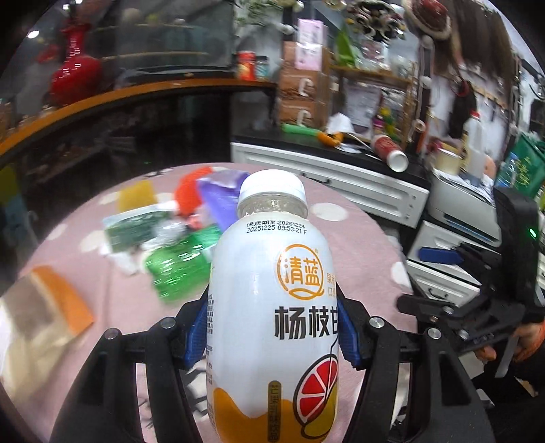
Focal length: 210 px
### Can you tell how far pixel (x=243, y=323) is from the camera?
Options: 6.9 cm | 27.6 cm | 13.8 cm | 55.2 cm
6.9 cm

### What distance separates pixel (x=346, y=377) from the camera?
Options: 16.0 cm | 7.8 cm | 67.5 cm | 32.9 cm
16.0 cm

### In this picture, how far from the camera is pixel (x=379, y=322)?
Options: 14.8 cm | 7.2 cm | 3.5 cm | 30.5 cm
7.2 cm

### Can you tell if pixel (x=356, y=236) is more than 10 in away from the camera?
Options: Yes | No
Yes

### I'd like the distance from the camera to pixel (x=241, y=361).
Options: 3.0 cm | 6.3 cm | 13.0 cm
6.3 cm

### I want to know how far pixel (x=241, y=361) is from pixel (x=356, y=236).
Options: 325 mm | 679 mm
325 mm

